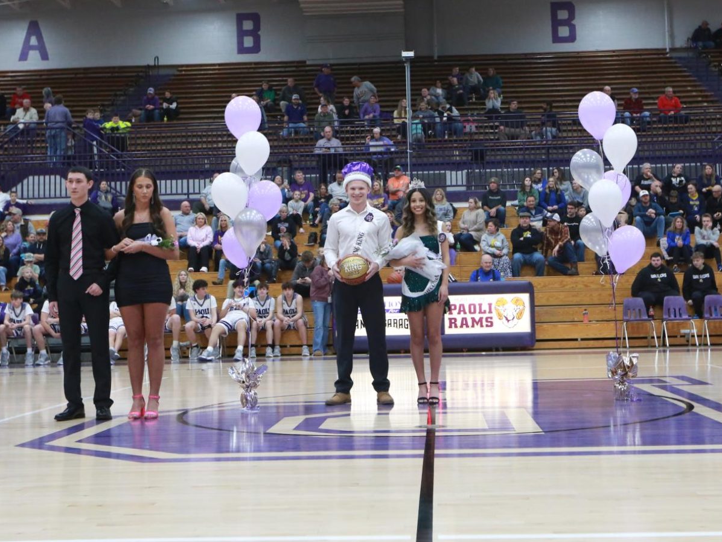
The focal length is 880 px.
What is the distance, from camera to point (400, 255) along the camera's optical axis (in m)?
6.78

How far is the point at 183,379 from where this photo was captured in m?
10.5

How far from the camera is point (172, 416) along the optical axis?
21.3 feet

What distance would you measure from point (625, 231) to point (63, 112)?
16918 millimetres

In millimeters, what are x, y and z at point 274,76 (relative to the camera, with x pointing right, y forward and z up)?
(-2754, 28127, 6181)

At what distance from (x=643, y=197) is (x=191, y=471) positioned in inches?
576

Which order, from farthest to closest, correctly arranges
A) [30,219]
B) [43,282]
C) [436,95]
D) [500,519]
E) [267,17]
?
[267,17], [436,95], [30,219], [43,282], [500,519]

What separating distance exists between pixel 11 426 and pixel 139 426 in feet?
3.34

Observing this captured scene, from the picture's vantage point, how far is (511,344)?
14.8 m

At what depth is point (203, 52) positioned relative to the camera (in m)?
29.7

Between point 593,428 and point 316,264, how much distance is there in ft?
35.2

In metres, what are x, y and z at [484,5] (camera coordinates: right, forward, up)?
(4.05, 29.03, 8.70)

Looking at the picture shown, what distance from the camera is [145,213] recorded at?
6325 mm

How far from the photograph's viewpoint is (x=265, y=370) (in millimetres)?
6786

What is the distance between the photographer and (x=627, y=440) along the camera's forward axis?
487 cm

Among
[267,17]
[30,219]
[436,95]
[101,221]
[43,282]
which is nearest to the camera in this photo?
[101,221]

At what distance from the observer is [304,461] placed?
14.7ft

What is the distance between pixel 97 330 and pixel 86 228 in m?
0.73

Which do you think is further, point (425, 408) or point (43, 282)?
point (43, 282)

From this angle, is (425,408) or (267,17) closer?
(425,408)

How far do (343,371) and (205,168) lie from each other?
46.9 feet

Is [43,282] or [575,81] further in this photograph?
[575,81]

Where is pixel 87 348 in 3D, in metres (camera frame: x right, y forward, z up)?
(-4.49, 14.51, -1.28)
